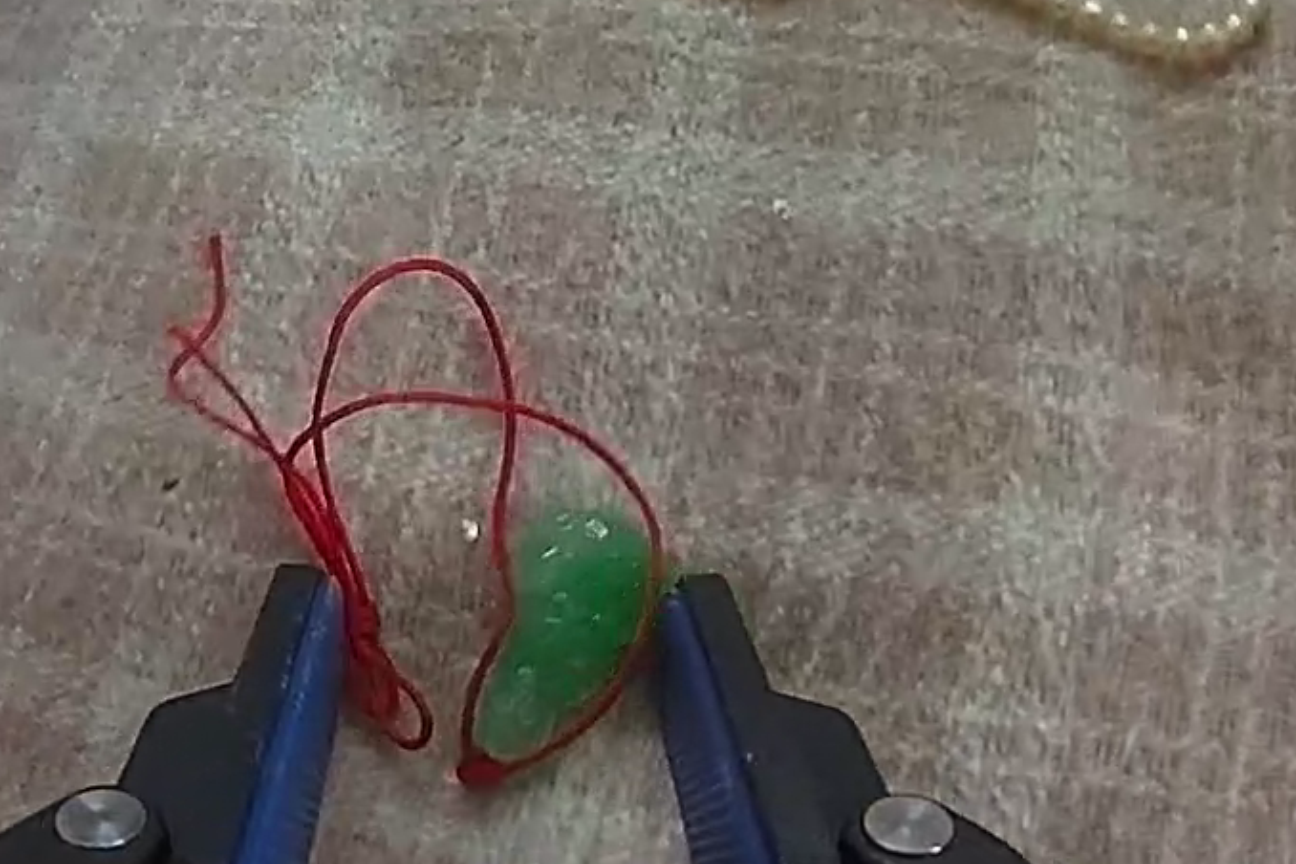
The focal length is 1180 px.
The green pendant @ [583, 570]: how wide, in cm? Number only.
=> 1.3
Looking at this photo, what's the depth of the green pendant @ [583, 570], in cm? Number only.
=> 12.2
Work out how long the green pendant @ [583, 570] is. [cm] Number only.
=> 2.6
